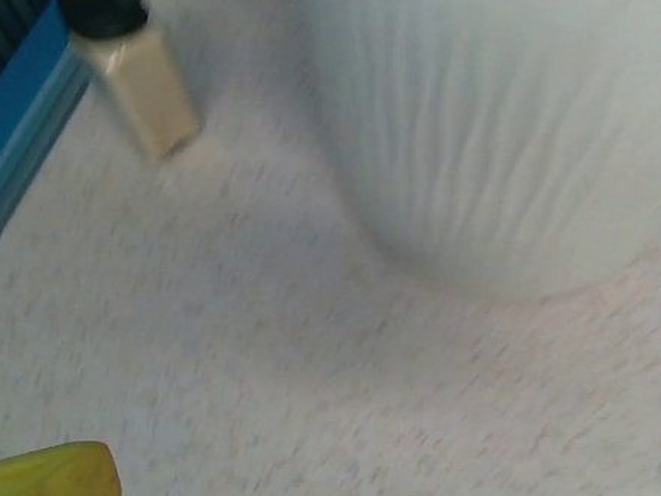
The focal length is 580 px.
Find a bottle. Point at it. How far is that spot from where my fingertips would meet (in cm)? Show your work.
Where the fingertips would meet: at (403, 478), depth ~ 9.3 cm
Bottle: at (115, 35), depth ~ 30.0 cm
Ahead = object depth - fingertip depth = 30.0 - 9.3 = 20.7 cm
Right of the fingertips ~ -14.7 cm
Down from the fingertips ~ -15.4 cm
Straight-line distance = sqrt(ahead**2 + right**2 + down**2) = sqrt(20.7**2 + (-14.7)**2 + (-15.4)**2) = 29.7 cm
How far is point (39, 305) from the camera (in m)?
0.326
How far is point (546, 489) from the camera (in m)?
0.285
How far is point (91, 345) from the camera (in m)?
0.315
